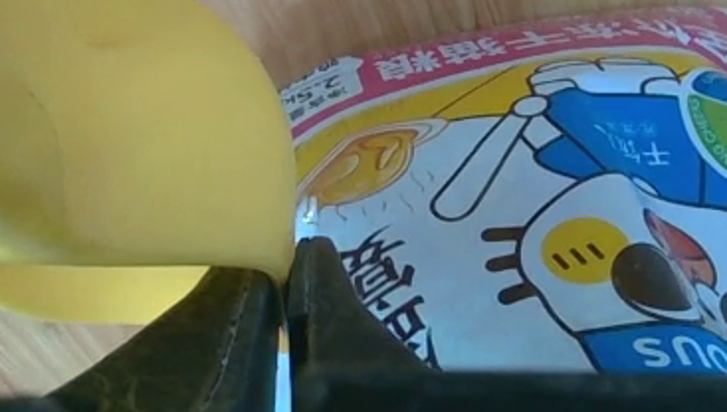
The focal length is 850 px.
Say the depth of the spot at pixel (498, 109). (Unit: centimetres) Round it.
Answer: 28 centimetres
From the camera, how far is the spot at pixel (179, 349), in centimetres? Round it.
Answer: 9 centimetres
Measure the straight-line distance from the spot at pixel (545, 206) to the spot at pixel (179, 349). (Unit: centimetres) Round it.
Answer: 17 centimetres
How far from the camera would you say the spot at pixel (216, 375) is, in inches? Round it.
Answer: 3 inches
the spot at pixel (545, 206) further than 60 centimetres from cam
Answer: nope
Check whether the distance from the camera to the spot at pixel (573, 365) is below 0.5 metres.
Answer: yep
